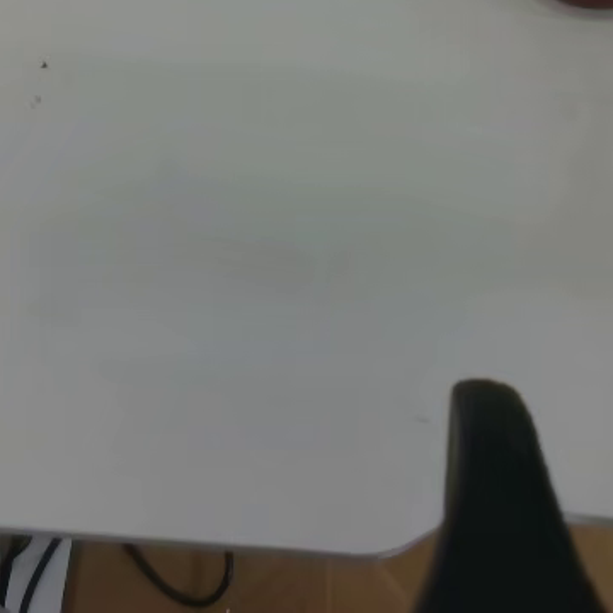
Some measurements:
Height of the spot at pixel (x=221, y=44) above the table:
0.0 centimetres
